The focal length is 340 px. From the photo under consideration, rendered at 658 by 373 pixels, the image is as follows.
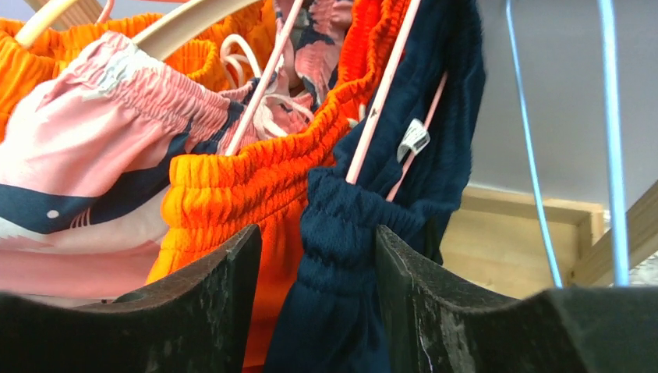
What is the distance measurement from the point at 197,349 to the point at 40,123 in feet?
0.424

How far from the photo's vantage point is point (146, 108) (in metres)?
0.166

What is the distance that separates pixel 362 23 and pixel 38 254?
27.0 centimetres

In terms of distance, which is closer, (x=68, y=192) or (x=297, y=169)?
(x=68, y=192)

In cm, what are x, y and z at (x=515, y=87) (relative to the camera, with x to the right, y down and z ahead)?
(22.5, -12.0, 40.4)

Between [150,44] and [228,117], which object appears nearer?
[150,44]

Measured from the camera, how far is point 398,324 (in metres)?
0.094

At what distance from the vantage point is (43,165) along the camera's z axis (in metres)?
0.139

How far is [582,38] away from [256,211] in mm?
361

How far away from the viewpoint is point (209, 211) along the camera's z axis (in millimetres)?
163

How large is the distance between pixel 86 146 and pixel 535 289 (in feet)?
1.853

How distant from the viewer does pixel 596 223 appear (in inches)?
18.83

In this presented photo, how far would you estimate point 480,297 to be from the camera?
0.225 ft

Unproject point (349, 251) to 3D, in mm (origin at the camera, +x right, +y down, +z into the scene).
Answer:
(9, 28, 146)

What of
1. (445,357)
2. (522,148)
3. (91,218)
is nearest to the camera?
(445,357)

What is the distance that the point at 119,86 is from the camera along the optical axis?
0.515 ft

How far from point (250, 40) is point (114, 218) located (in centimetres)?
19.2

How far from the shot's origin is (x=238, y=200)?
0.174m

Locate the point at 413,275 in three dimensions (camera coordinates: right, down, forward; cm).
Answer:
(2.2, 2.3, 8.8)

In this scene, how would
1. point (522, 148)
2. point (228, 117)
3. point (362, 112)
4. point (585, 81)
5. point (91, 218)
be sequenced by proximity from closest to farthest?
point (91, 218), point (228, 117), point (362, 112), point (585, 81), point (522, 148)

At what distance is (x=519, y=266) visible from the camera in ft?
1.690
